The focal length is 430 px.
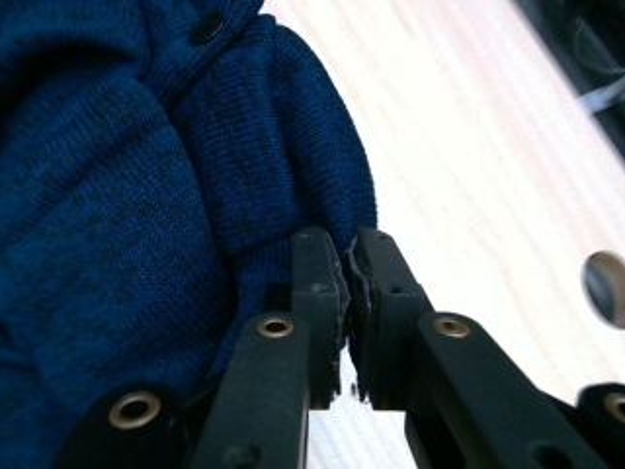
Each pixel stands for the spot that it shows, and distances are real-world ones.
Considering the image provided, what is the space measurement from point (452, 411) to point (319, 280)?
0.105 ft

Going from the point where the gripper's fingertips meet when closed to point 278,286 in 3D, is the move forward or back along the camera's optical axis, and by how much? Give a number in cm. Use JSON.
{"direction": "back", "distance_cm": 2.5}

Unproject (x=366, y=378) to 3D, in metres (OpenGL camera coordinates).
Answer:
(0.010, -0.027, -0.081)

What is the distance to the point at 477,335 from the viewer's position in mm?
69

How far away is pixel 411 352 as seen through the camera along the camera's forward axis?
0.077 meters

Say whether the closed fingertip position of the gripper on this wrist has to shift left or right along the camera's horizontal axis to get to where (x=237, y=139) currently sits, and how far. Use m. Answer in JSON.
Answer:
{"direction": "left", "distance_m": 0.027}

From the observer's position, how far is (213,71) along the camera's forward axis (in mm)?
120

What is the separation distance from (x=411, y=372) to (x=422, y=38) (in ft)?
0.877

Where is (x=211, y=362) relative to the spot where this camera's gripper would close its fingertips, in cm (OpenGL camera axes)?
(-3.3, -2.8, -0.1)

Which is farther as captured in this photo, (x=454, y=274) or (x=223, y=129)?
(x=454, y=274)

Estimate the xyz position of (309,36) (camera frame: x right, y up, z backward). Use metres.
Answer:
(-0.002, 0.119, -0.253)

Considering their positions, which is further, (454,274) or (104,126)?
(454,274)

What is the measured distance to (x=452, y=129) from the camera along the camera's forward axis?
270 millimetres

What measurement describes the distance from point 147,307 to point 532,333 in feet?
0.709

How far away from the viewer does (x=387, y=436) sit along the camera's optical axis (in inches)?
7.67

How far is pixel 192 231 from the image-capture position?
120 mm

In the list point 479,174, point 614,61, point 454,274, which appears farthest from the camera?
point 614,61

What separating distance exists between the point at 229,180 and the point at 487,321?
17.9 centimetres

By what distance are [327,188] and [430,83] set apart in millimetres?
205

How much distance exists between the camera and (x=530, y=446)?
0.048m

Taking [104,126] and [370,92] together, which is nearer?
[104,126]

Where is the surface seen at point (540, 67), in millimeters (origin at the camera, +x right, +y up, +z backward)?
(171, 126, -322)

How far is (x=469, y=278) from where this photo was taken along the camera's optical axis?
239 mm

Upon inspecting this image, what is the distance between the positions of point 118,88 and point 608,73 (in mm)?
1903

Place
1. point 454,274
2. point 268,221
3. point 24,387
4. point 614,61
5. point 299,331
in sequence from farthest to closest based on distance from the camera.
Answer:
point 614,61
point 454,274
point 24,387
point 268,221
point 299,331

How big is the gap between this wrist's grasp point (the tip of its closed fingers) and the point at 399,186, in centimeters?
14.0

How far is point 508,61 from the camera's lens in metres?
0.311
